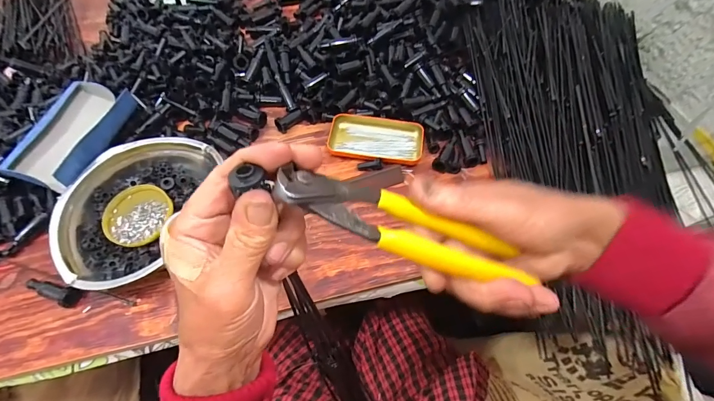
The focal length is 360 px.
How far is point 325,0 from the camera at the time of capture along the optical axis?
766mm

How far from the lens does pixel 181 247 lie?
198mm

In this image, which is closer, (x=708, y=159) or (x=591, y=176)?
(x=591, y=176)

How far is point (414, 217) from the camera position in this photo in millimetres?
214

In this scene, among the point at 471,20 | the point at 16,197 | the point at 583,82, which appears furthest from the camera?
the point at 471,20

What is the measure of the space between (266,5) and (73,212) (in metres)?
0.569

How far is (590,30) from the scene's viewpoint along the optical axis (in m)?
0.620

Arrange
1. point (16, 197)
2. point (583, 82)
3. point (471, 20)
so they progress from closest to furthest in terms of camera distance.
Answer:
point (16, 197) < point (583, 82) < point (471, 20)

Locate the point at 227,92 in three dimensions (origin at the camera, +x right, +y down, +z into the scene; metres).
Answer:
(-0.216, -0.181, 0.602)

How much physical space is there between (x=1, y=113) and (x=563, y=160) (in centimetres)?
82.7

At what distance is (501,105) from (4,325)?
0.748m

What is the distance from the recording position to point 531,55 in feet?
2.051

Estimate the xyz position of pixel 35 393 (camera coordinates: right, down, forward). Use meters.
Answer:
(-0.645, 0.387, 0.719)

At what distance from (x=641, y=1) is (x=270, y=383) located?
2.842 ft

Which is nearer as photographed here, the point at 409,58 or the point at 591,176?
the point at 591,176

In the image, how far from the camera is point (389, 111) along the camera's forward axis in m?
0.585

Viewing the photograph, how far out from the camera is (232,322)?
18.6 cm

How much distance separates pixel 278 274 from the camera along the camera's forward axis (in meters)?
0.223

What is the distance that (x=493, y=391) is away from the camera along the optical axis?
89.7 cm

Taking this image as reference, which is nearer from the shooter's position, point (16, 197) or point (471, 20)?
point (16, 197)

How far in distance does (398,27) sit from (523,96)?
24.7 centimetres

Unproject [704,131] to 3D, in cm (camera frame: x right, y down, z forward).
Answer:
(57.1, -11.4, 59.0)

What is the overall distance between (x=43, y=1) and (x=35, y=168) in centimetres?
52.6
